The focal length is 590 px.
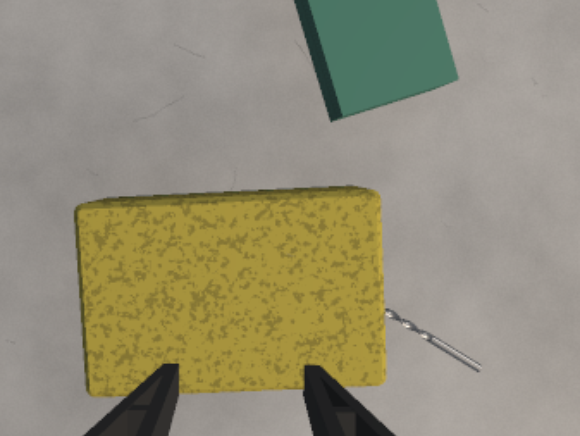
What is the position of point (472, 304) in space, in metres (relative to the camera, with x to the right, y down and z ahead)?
(0.074, 0.035, 0.252)

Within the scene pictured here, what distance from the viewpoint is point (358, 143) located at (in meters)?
0.242

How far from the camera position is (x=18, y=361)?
0.240 meters

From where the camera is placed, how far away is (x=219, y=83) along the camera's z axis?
0.236 metres

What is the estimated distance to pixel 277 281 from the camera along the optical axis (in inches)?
8.02

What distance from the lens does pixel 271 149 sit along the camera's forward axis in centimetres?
24.0

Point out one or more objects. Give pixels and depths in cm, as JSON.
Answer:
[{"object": "sponge", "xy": [231, 288], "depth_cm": 20.3}]

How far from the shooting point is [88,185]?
23.6 cm

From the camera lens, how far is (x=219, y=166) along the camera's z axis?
239mm

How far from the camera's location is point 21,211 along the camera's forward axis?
23.5 centimetres

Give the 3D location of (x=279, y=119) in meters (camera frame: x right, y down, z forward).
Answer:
(-0.004, -0.040, 0.239)
